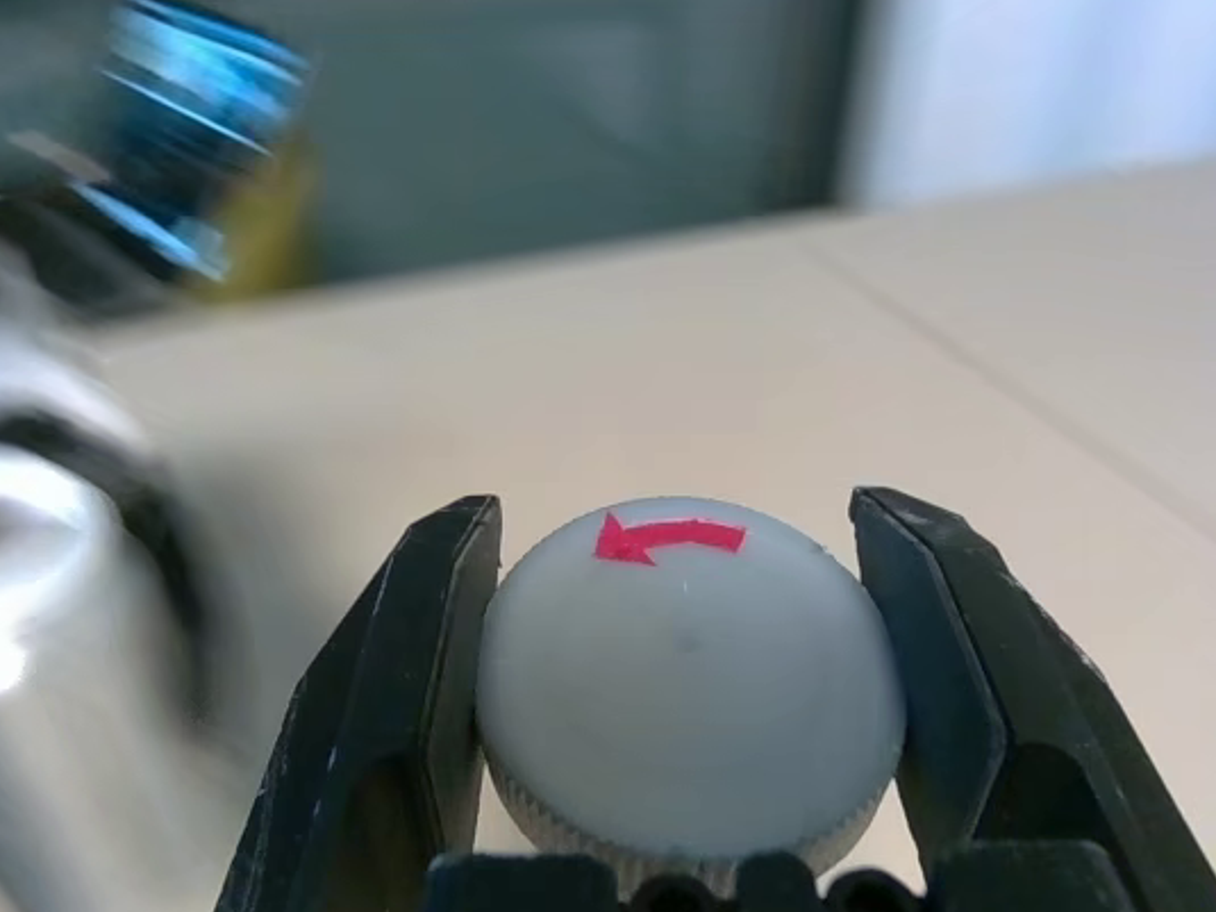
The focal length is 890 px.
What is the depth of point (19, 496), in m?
0.169
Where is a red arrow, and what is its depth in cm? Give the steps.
Pixel: (621, 544)
Opposite edges: (599, 536), (739, 547)
Size in pixels = sqrt((739 - 599)**2 + (547 - 536)**2) = 140 px
Actual size ~ 1.9 cm
Distance = focal length * actual size / size in pixels = 890 * 1.9 / 140 = 12.1 cm
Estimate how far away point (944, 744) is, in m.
0.093
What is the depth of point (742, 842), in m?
0.093
